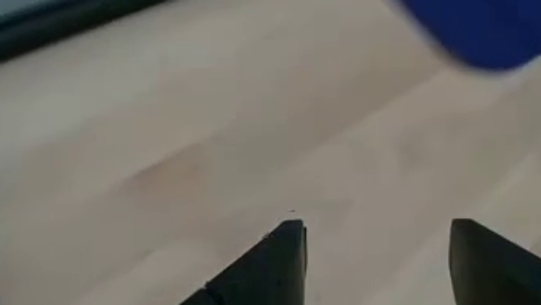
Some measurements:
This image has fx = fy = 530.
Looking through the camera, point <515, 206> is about 35.2 centimeters away.
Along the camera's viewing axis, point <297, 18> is 41.1 centimeters out.
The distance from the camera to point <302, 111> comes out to 36.5 centimeters.
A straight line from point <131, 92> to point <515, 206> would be 27.1 centimeters long.
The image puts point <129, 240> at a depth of 30.2 centimeters.
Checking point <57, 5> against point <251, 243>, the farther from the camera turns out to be point <57, 5>.
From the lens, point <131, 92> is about 35.3 centimeters away.
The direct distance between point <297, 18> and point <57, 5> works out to 16.8 centimeters.
